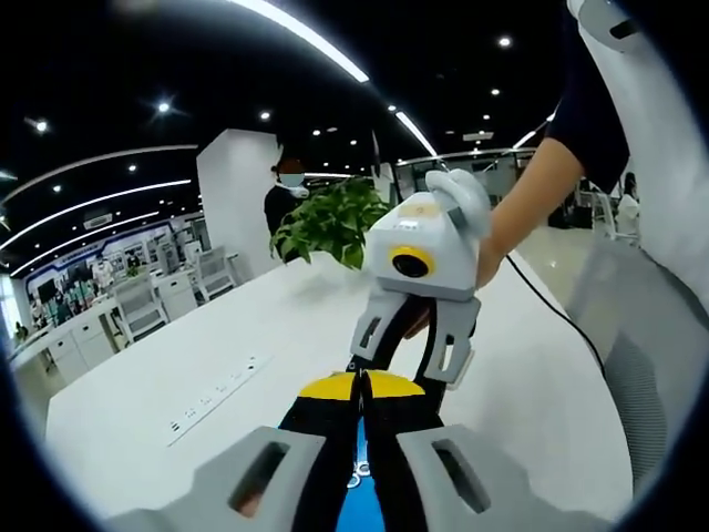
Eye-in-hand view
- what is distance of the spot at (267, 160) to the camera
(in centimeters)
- Somewhere near 330 cm.
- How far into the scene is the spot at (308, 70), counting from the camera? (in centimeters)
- It's about 219 cm away.
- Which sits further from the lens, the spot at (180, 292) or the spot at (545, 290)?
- The spot at (180, 292), I'd say.
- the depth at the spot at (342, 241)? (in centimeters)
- Somewhere near 69 cm.
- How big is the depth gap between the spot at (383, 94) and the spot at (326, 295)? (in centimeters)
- 244 cm, approximately.
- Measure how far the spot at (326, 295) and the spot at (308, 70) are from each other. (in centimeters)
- They're about 307 cm apart.
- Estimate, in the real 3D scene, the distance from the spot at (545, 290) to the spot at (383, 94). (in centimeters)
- ~400 cm
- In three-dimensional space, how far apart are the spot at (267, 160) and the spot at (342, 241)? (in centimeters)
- Roughly 341 cm in a straight line.
